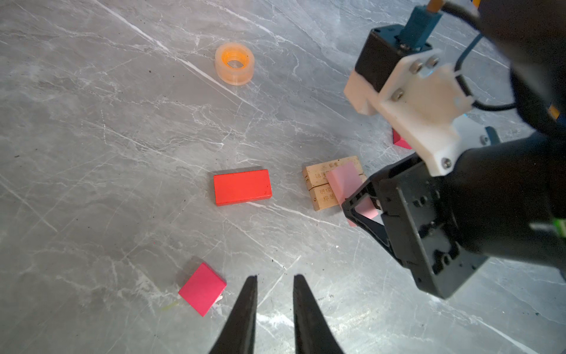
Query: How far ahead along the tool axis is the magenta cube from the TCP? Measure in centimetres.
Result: 5.6
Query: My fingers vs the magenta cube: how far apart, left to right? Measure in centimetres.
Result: left by 6.5
